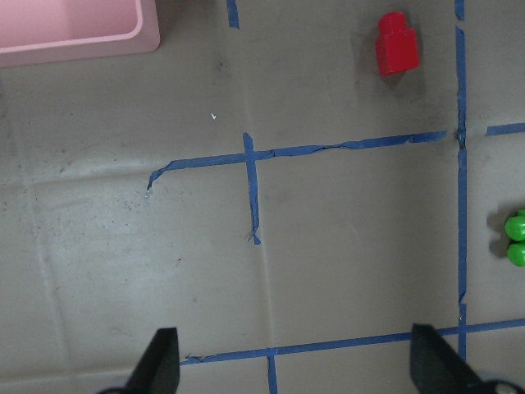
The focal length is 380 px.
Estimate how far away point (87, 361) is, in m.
0.463
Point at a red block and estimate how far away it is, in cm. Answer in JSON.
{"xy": [396, 45], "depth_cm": 37.3}
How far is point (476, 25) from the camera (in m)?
0.403
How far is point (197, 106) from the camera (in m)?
0.410
